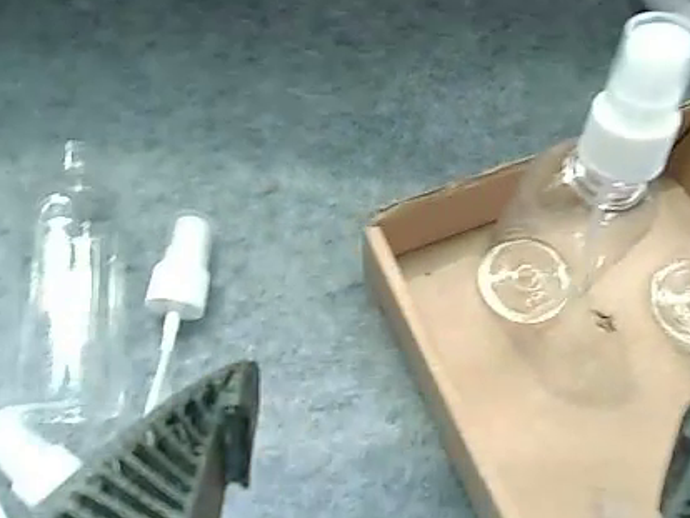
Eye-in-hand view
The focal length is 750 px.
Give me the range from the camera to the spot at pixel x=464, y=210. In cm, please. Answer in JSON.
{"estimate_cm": 30}
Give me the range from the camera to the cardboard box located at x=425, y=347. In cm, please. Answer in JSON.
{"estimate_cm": 26}
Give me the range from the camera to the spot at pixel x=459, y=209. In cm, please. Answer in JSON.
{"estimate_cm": 30}
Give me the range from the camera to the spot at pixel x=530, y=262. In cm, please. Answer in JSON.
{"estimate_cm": 32}
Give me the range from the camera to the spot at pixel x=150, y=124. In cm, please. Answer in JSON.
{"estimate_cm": 34}
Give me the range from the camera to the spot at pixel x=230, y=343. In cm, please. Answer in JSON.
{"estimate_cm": 30}
